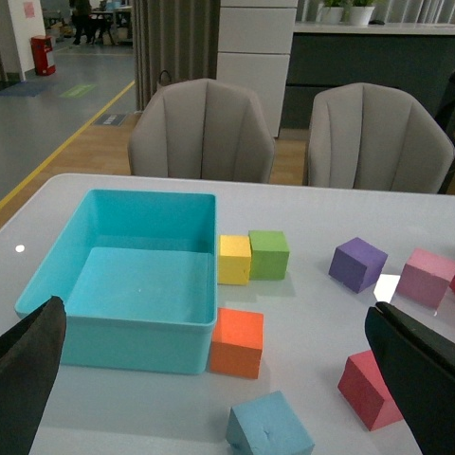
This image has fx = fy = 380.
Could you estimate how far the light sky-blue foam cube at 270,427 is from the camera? Depth: 362 mm.
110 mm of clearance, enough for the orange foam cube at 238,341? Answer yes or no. yes
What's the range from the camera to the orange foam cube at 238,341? Roughly 452 mm.
